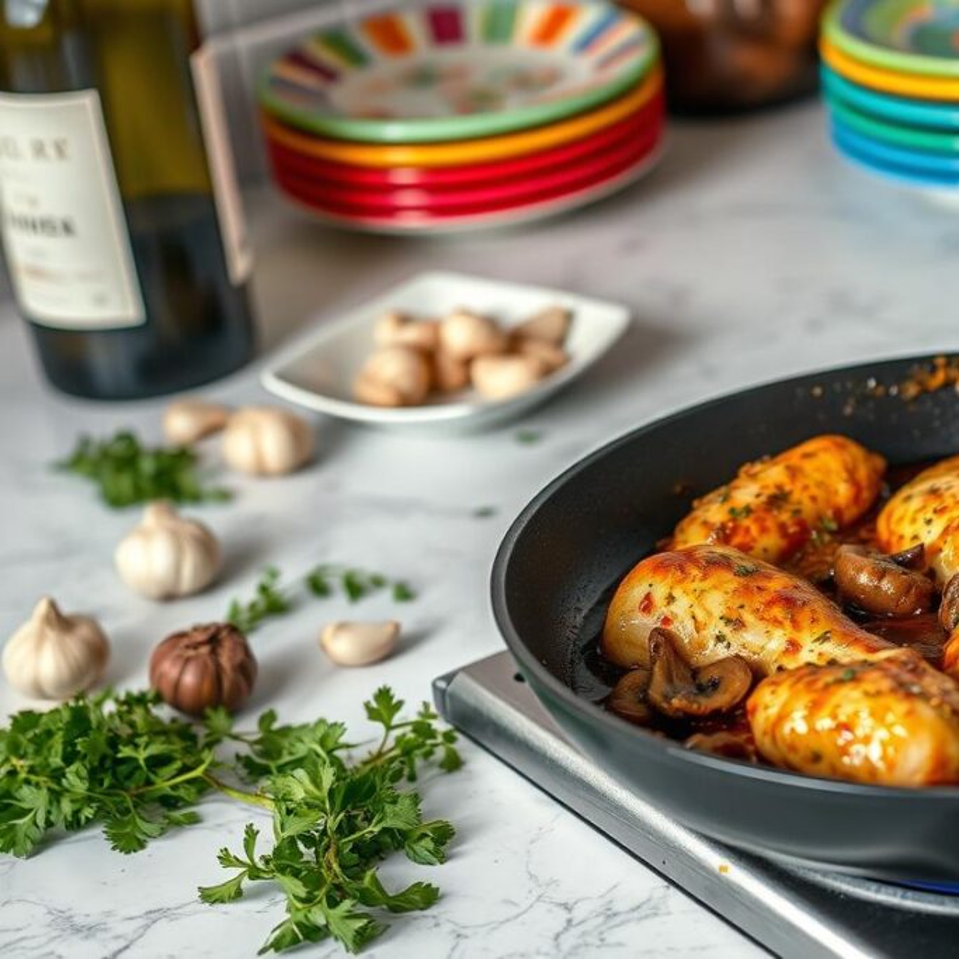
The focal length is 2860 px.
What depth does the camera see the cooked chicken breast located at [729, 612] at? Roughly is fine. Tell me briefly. That's 1.0 metres.
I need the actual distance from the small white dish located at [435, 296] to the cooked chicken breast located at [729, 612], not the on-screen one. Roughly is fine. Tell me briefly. The distance is about 0.4 metres.
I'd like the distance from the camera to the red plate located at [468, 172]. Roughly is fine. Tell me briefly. Roughly 1.4 metres.
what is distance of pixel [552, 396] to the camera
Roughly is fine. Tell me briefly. About 1.3 metres.
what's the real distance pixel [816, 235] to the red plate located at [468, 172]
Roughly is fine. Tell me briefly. Roughly 0.2 metres.
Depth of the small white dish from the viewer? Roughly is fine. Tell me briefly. That's 1.4 metres.
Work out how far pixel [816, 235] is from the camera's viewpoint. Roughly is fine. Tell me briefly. I'd estimate 1.5 metres.
